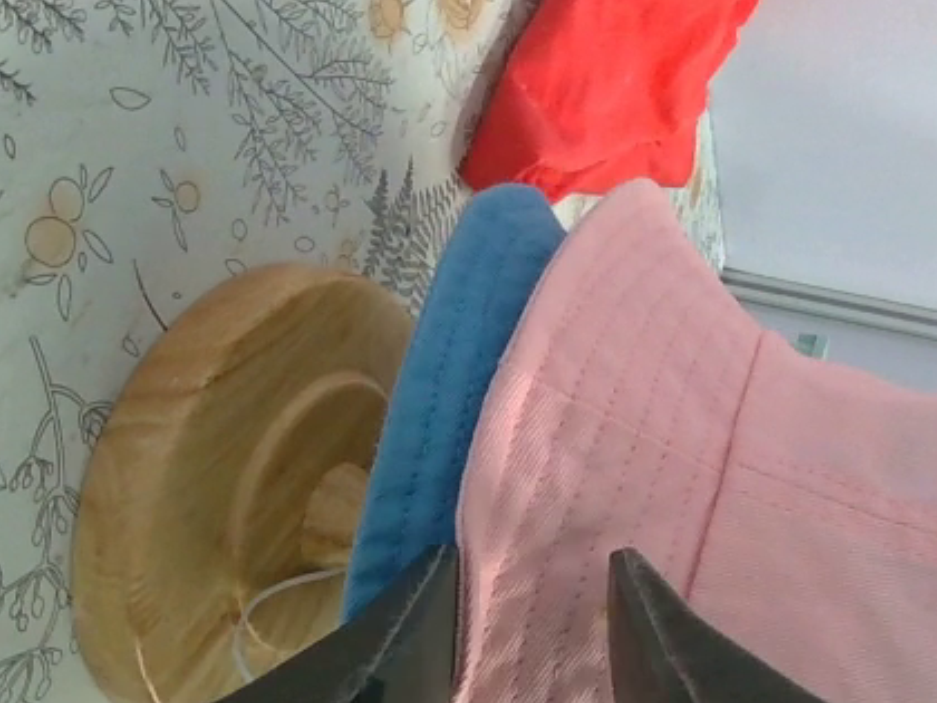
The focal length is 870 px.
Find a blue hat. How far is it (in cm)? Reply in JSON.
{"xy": [507, 237], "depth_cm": 18.8}
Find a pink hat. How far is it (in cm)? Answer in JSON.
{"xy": [918, 554], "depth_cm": 18.0}
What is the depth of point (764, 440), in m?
0.185
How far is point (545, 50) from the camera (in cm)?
36.5
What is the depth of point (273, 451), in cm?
24.2
